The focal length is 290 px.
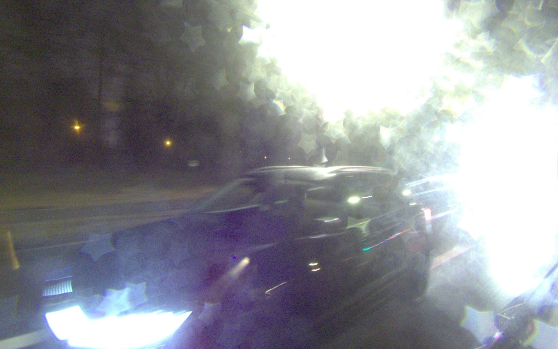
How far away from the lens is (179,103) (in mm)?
11012

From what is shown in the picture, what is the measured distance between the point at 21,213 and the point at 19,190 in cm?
552

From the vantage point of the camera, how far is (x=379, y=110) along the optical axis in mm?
15128

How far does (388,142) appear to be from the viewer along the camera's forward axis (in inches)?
843

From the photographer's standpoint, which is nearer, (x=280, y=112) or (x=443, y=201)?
(x=443, y=201)

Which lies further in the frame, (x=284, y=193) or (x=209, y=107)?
(x=209, y=107)

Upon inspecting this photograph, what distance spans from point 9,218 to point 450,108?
94.9ft

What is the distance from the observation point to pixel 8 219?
22.3ft

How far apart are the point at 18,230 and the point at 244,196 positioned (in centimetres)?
545

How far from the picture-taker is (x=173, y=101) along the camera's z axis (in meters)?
9.95

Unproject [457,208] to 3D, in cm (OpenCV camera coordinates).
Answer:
(713, 142, 1128)

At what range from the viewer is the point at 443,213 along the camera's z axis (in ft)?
33.7

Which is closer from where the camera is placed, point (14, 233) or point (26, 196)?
point (14, 233)

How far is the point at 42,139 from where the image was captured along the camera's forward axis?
1507 centimetres

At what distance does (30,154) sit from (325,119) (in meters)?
27.8

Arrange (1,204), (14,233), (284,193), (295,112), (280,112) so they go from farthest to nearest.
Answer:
(295,112), (280,112), (1,204), (14,233), (284,193)

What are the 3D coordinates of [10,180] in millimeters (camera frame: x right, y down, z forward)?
(-12357, 428, 13457)

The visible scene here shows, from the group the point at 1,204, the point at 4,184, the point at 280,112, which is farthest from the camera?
the point at 280,112

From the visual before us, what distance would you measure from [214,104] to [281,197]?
716 centimetres

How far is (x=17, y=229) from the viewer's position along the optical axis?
583 centimetres

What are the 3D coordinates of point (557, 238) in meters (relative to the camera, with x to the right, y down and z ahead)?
(6.53, 1.49, 6.67)

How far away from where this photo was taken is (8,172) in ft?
51.1

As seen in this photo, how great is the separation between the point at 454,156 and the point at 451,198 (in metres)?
46.3
